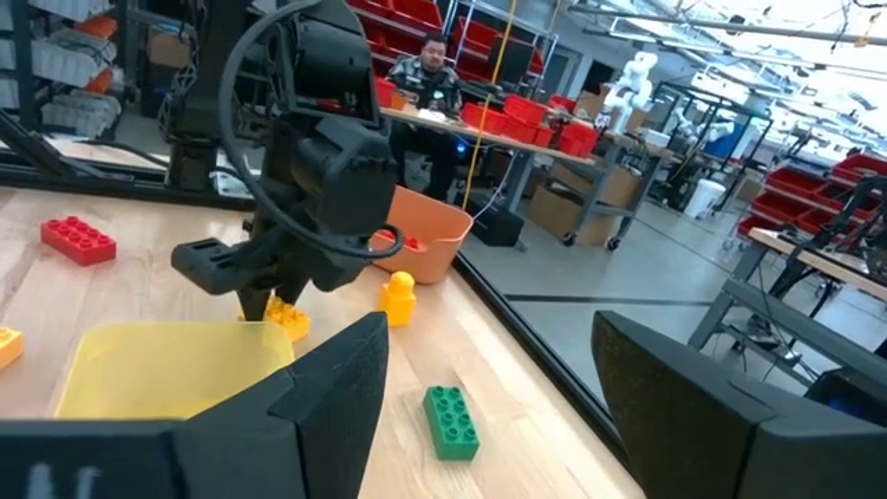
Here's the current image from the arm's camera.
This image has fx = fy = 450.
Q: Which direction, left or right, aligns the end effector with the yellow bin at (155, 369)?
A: From what I can see, left.
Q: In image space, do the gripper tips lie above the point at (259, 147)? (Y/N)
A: N.
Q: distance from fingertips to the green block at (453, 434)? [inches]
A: 11 inches.
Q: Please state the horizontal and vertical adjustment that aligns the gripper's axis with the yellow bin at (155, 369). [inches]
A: It's 8 inches left and 5 inches down in the gripper's frame.
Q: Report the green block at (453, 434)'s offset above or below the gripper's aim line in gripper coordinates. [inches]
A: Move the gripper 8 inches down.
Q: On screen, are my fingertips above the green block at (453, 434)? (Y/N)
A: Y.
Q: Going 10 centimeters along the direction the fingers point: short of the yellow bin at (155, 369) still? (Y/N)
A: Y
